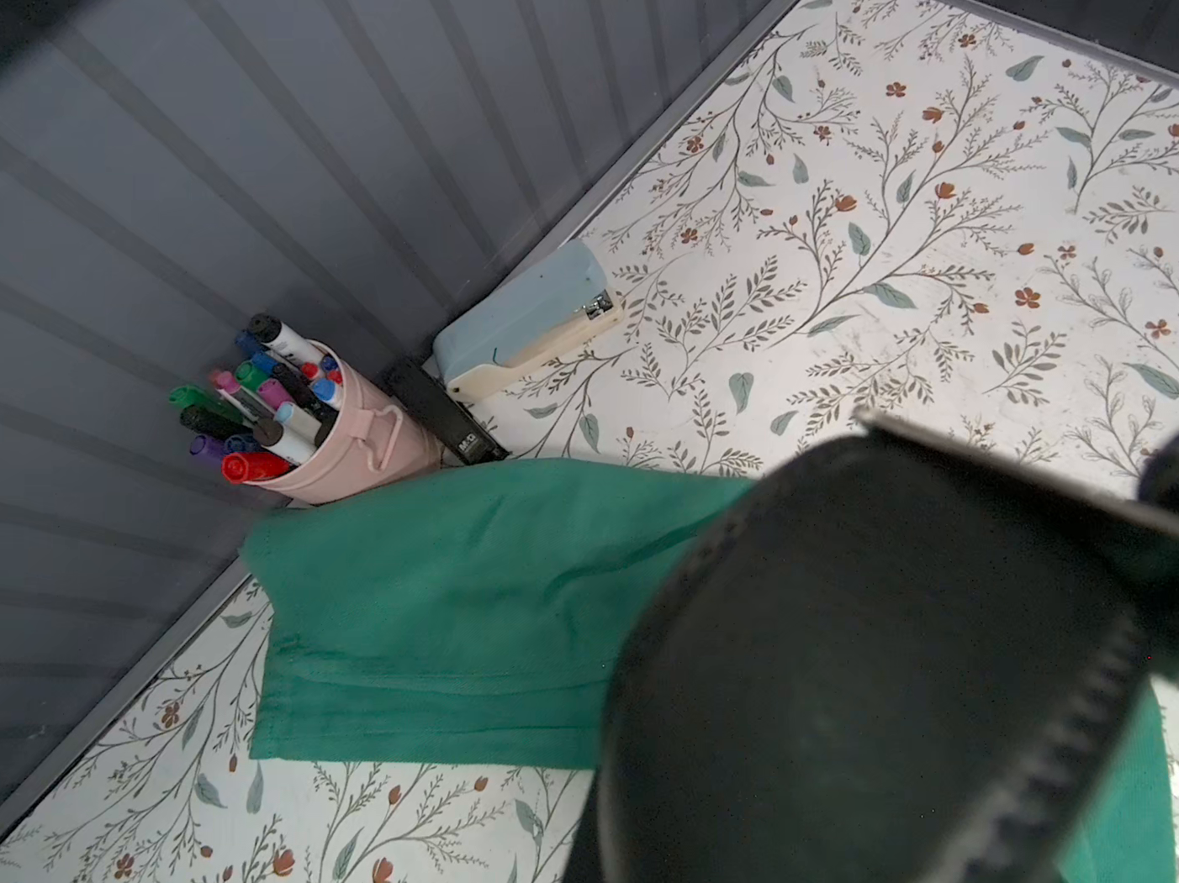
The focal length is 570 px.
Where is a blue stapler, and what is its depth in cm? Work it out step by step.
Location: (551, 309)
Edges: (443, 381), (604, 274)
Span in pixels = √((604 - 443)² + (381 - 274)²) = 193 px
Actual span ≈ 14.3 cm
Depth = focal length · actual span / span in pixels = 570 · 14.3 / 193 = 42.2 cm
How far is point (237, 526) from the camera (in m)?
0.469
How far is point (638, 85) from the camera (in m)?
0.514
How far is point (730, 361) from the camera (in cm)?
43.2
